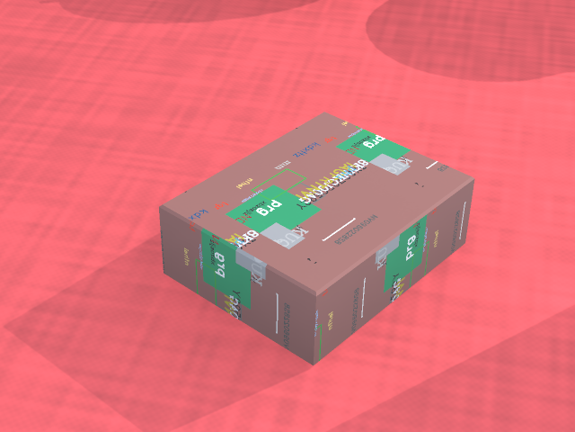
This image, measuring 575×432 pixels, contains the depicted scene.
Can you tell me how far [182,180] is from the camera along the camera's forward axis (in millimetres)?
372

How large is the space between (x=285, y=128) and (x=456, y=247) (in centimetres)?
9.8

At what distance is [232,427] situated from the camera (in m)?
0.275

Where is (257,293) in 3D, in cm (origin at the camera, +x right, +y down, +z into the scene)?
(-0.9, 2.3, 29.6)

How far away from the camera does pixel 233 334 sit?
1.000 feet

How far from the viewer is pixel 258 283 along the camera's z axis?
0.294 meters

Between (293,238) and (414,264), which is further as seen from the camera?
(414,264)

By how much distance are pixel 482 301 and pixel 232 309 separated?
0.079m

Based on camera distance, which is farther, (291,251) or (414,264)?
(414,264)

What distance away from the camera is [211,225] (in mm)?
303

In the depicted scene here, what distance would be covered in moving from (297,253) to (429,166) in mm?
64

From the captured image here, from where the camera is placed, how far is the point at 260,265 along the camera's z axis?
289 mm

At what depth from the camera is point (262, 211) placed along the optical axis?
309 mm

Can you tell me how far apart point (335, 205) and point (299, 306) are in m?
0.041

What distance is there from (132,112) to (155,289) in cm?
11.3

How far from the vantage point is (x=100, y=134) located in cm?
39.8

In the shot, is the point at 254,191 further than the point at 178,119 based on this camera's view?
No

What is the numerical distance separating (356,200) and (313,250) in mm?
29

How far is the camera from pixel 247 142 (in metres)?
0.395

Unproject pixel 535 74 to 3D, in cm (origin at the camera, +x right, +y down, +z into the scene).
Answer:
(10.9, -6.2, 44.5)

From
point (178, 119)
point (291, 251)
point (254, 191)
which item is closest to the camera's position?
point (291, 251)

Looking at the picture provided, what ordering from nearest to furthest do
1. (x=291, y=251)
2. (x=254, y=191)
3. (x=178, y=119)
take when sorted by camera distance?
(x=291, y=251), (x=254, y=191), (x=178, y=119)

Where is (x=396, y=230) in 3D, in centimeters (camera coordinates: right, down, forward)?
(3.3, 0.4, 30.2)
